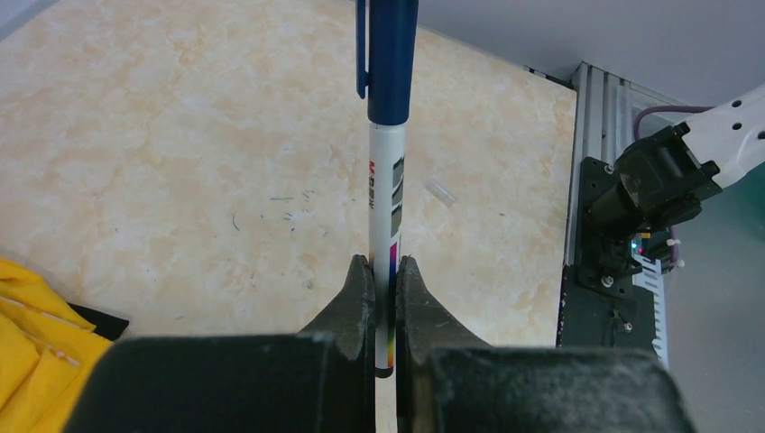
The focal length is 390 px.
[INFO] end effector tip to the yellow cloth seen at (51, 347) distance: 301 mm.
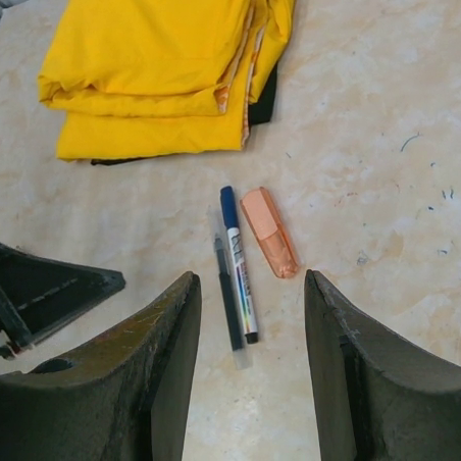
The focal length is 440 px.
[INFO] end effector tip to the dark blue cap distance: 256 mm.
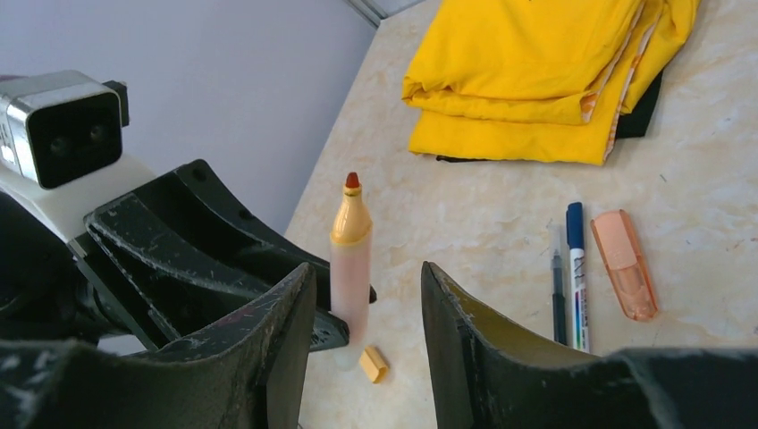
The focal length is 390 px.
[INFO] end effector tip to the yellow cloth seen at (519, 75) distance: 331 mm.
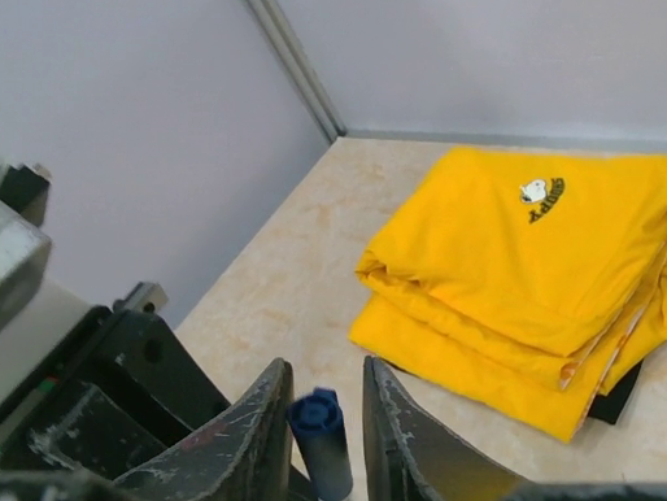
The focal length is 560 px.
[INFO] end effector tip to the yellow cloth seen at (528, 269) distance: 400 mm.
